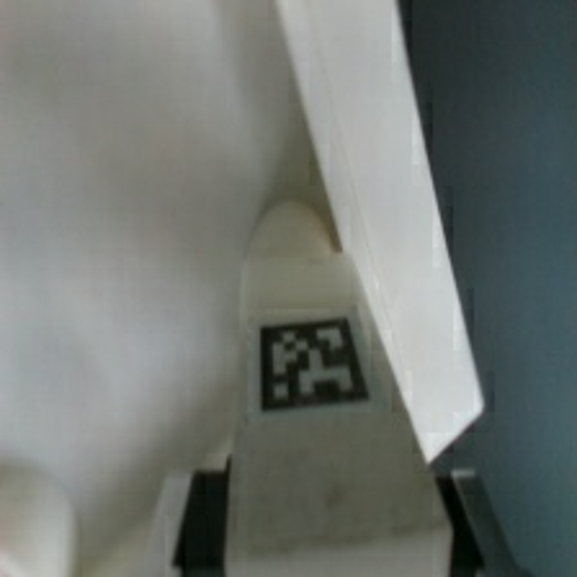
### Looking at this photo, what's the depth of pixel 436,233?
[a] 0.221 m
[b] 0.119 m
b

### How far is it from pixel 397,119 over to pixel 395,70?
0.007 m.

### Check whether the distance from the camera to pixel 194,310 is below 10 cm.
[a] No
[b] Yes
a

